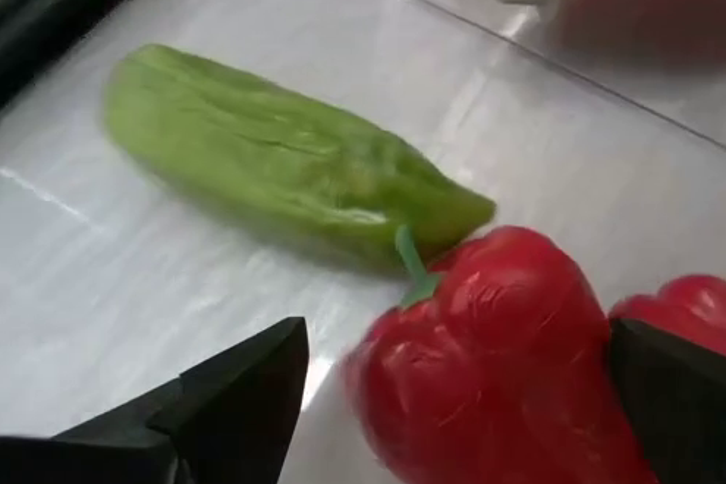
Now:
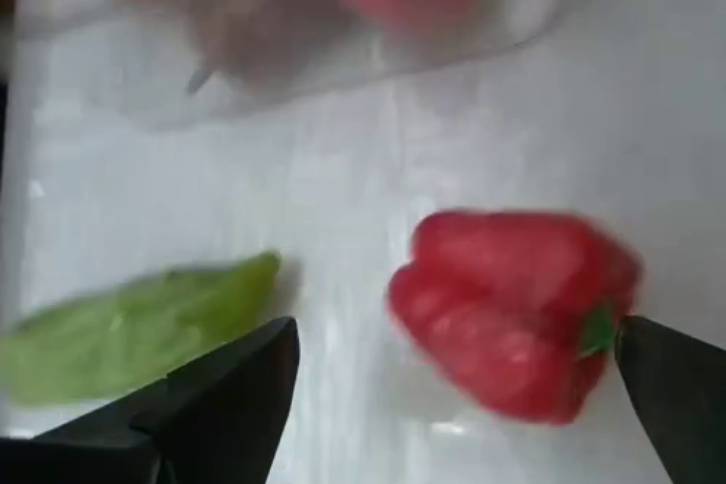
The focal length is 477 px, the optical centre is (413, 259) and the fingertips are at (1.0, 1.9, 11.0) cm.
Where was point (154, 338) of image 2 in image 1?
[344, 184]
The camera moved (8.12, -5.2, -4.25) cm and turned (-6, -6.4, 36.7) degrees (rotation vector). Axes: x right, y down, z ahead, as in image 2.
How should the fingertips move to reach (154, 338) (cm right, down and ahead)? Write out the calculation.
Same point in image 1: (344, 184)
Lens distortion: small
Without the rotation = (344, 184) rotated by (6, 6.4, -36.7) degrees = (347, 177)
Disparity in x = 347 − 154 = 193 px
Pixels from centre = 347 − 413 = -66 px
Depth = (focal length × move right − pixels from centre × move ahead) ÷ disparity = (477 × 8.12 − (-66) × (-4.25)) ÷ 193 = (3873.24 − 280.5) ÷ 193 = 3592.74 ÷ 193 = 18.6 cm
Right of the camera = (x − centre x) × depth ÷ focal length = (154 − 413) × 18.6 ÷ 477 = -10.1 cm
Down from the camera = (y − centre y) × depth ÷ focal length = (338 − 259) × 18.6 ÷ 477 = 3.1 cm
From the fingertips = (right, down, depth) − fingertips = (-10.1, 3.1, 18.6) − (1.0, 1.9, 11.0) = (-11.1, 1.2, 7.6) cm
Between the fingers? no
